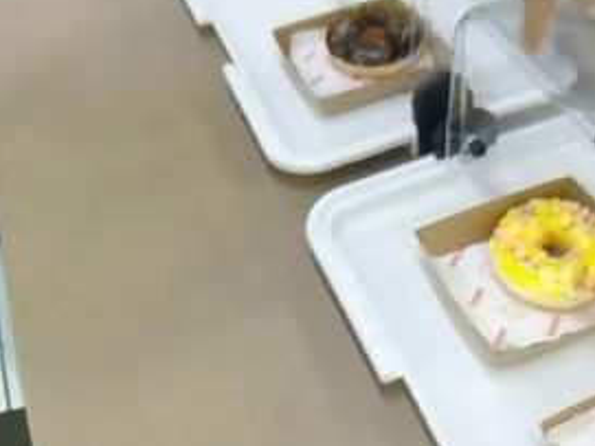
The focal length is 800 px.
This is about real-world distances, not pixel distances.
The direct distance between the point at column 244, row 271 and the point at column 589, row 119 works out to 30.8 cm.
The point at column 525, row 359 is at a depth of 53.7 cm.
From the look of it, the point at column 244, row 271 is 63.8 cm from the camera.
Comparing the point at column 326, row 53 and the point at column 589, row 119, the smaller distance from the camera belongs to the point at column 589, row 119.
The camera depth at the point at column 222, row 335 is 59.8 cm.
